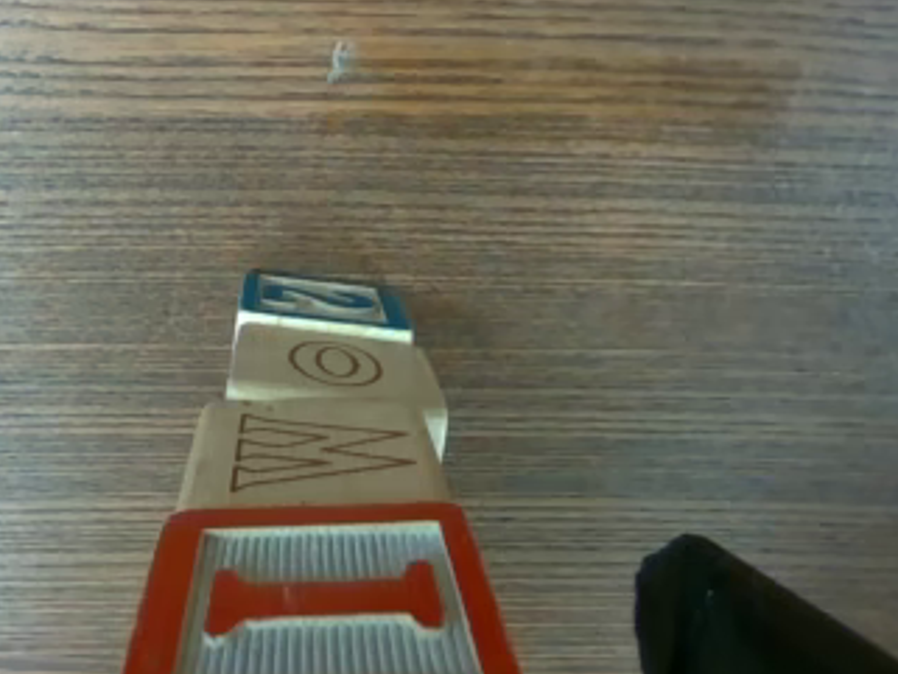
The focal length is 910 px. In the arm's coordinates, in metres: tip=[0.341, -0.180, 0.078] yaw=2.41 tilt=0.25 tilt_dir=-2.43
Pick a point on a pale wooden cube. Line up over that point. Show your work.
Pale wooden cube: at (292, 362)
Spot straight below the gripper: (310, 344)
Error right in the picture ≈ -0.004 m
Error up in the picture ≈ 0.010 m
Picture right, in the arm's axes = (cos(yaw), sin(yaw)) = (cos(2.41), sin(2.41)) = (-0.744, 0.668)
Picture up, in the arm's axes = (-sin(yaw), cos(yaw)) = (-0.668, -0.744)
Move = error right × picture right + error up × picture up = -0.004 × (-0.744, 0.668) + 0.010 × (-0.668, -0.744) = (-0.004, -0.010) m
New position = tip + move = (0.341, -0.180) + (-0.004, -0.010) = (0.337, -0.190) m
Length of the move = √((-0.004)² + (-0.010)²) = 0.011 m
Lined up before moving (within 0.02 m)? 0.011 < 0.02, so yes
